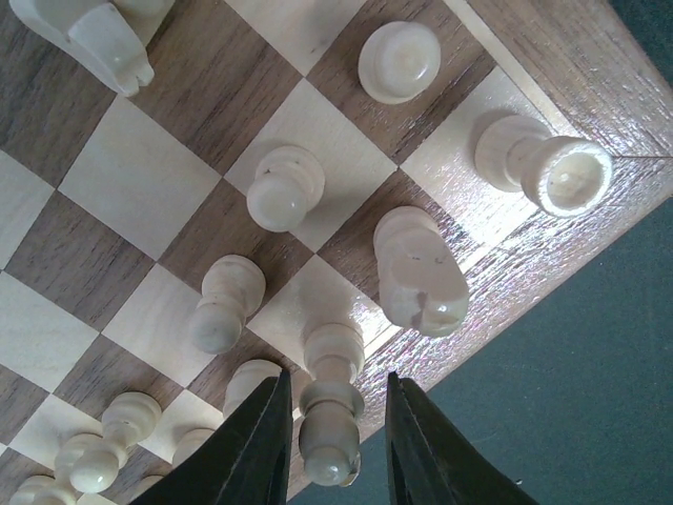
which is deeper the spot at 621,95 or the spot at 592,326
1) the spot at 621,95 2) the spot at 592,326
Answer:
2
Am I right that the spot at 178,217 is closer to the camera than the spot at 43,419, or not?
1) Yes 2) No
Answer:
1
the depth at the spot at 353,85?
1) 4 inches 2) 6 inches
Answer:
1
The spot at 389,379 further away than the spot at 584,437?
1) No 2) Yes
Answer:
1
How distant is the spot at 584,437 from the spot at 592,326?
1) 2 inches 2) 1 inch
Answer:
1
